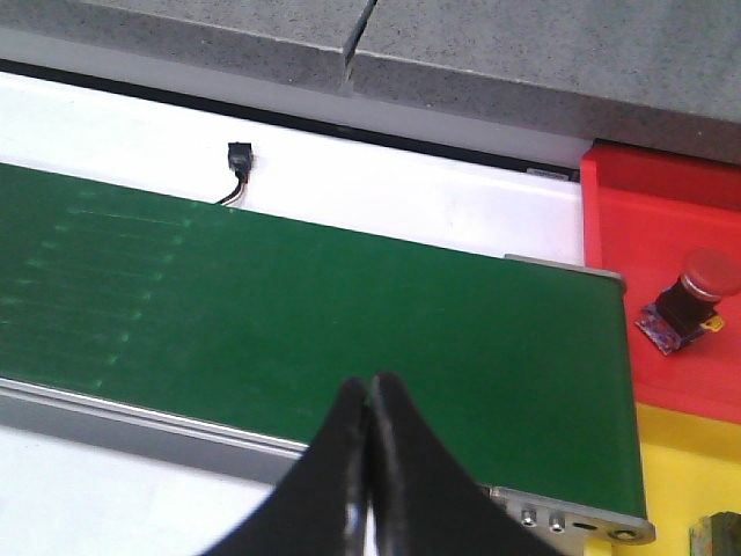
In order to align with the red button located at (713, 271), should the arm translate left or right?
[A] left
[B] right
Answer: [B]
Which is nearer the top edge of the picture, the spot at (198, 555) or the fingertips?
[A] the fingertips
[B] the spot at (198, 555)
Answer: [A]
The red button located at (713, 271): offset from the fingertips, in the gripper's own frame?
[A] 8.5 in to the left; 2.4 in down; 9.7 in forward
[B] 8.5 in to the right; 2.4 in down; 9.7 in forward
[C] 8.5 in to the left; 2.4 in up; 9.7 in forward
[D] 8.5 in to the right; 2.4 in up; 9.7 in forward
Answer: [B]
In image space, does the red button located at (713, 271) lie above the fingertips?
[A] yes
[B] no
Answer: [A]
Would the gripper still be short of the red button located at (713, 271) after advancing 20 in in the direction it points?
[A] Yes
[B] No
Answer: [B]
